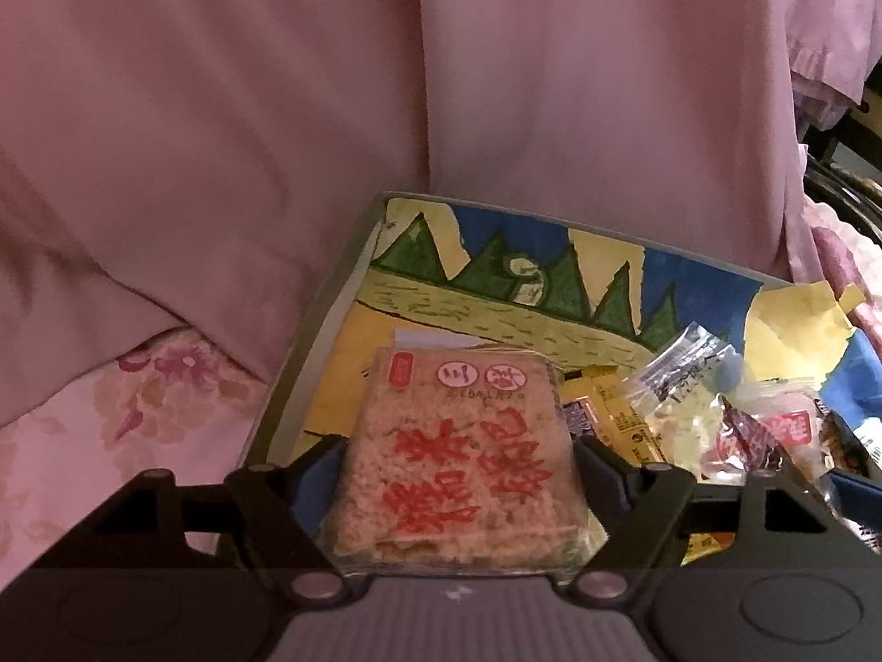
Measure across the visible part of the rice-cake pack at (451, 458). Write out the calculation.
Physical size ≈ 6.4 cm
Opposite edges: (344, 456), (575, 462)
Size in the image = sqrt((575 - 344)^2 + (462 - 456)^2) = 231 px
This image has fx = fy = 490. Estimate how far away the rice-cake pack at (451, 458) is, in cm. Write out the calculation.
Distance from the camera = focal length * physical size / size in the image = 490 * 6.4 / 231 = 13.6 cm
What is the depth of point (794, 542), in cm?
6.0
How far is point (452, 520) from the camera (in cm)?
11.7
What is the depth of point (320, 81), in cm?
23.9
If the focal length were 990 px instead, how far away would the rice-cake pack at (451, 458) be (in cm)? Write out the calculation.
Distance from the camera = focal length * physical size / size in the image = 990 * 6.4 / 231 = 27.4 cm
